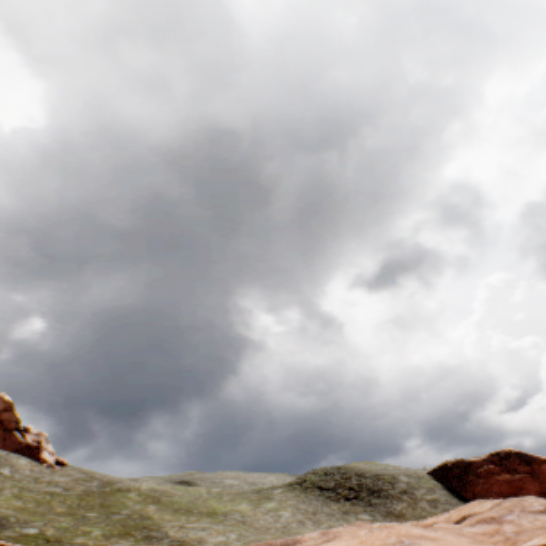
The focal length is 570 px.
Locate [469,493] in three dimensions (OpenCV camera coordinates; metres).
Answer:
(21.90, 24.59, 58.82)

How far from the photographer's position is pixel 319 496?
58980 millimetres

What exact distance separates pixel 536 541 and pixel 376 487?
4468 centimetres

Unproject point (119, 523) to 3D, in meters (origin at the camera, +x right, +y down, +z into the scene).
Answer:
(-11.95, 20.57, 48.24)

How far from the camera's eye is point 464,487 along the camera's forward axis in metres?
59.7

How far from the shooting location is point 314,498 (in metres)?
58.9

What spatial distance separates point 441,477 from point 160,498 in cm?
3067

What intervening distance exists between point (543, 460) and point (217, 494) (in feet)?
118

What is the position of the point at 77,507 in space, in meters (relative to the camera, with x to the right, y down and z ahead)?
(-16.81, 21.32, 54.16)

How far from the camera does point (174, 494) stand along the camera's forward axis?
6258cm

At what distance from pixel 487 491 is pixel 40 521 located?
140ft

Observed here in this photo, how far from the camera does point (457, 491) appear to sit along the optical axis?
5990 centimetres

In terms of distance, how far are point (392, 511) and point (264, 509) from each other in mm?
12407

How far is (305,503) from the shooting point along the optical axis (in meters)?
56.2

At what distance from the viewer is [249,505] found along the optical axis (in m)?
56.1

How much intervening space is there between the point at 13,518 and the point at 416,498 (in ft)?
116

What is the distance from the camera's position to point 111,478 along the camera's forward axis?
66.7 meters

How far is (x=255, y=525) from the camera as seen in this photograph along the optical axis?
48.7m
